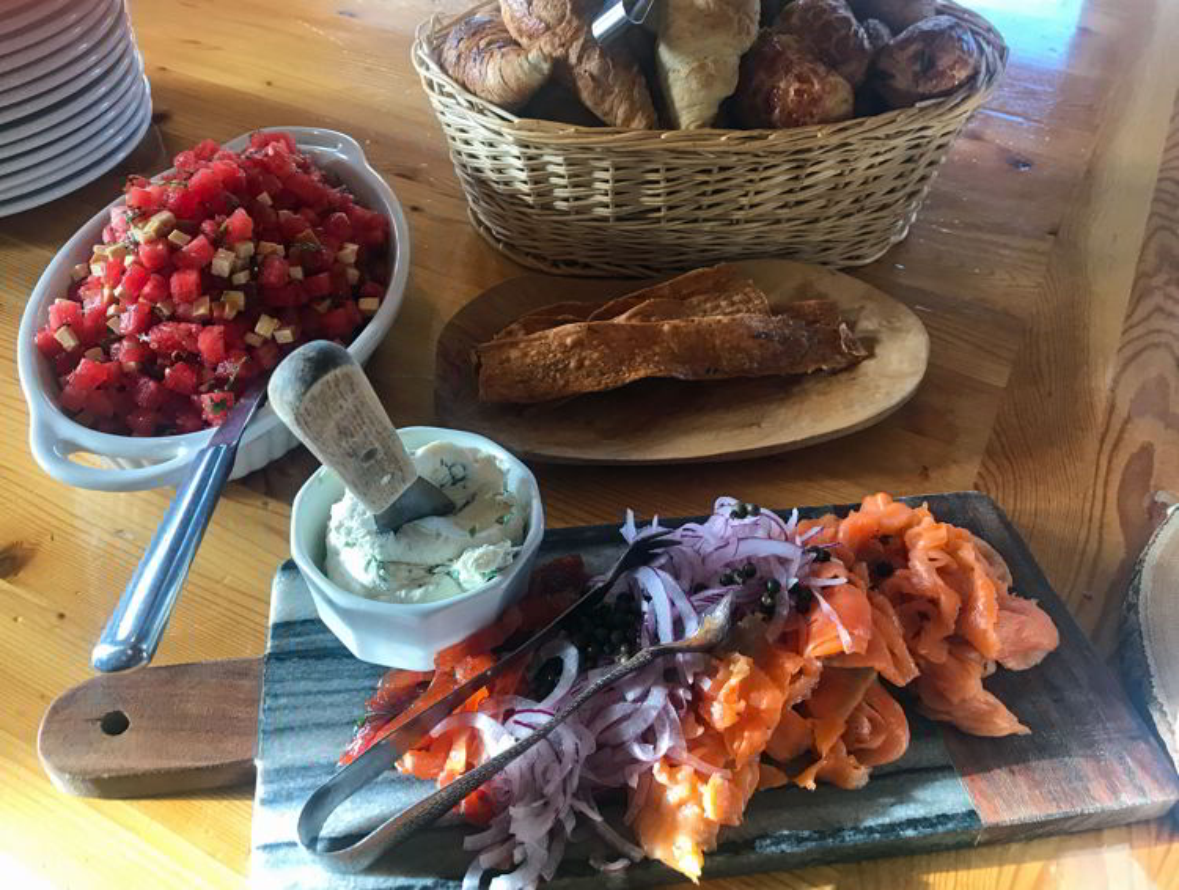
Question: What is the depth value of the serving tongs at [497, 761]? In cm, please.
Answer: Estimated at 58.6cm.

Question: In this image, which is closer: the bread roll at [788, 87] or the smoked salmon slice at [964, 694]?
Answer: the smoked salmon slice

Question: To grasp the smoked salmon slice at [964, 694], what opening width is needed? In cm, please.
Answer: Just about 3.5cm.

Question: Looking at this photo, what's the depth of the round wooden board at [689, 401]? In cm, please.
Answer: It's 77.4cm away.

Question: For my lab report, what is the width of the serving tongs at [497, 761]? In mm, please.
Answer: I'd estimate 38mm.

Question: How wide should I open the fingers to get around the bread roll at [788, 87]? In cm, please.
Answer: I'd say 6.4cm.

